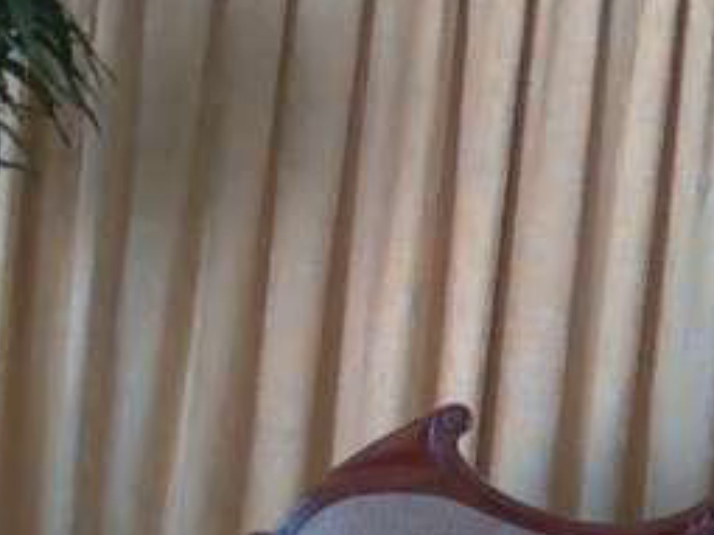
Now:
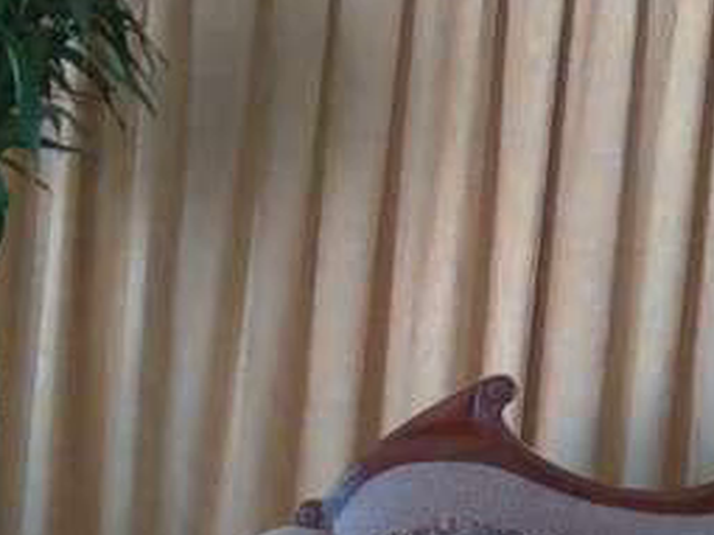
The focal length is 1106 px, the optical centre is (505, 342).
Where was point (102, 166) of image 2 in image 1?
[44, 183]
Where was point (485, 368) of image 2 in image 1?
[440, 396]
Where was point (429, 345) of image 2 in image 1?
[383, 372]
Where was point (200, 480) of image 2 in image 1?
[142, 508]
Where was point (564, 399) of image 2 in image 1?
[520, 428]
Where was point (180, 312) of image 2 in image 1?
[124, 334]
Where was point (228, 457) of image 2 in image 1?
[172, 485]
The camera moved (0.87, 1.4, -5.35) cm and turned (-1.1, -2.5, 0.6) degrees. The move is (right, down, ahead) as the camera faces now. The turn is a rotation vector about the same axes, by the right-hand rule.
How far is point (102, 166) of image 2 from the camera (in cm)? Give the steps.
Same point in image 1: (44, 183)
Lens distortion: small
Without the rotation = (44, 183) rotated by (1.1, 2.5, -0.6) degrees = (97, 169)
Disparity in x = 97 − 102 = -5 px, too small to triangulate
Depth ≈ 250.4 cm
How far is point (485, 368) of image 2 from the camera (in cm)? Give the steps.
Same point in image 1: (440, 396)
Lens distortion: small
Without the rotation = (440, 396) rotated by (1.1, 2.5, -0.6) degrees = (489, 375)
Disparity in y = 375 − 368 = 7 px, too small to triangulate
Depth ≈ 254.7 cm
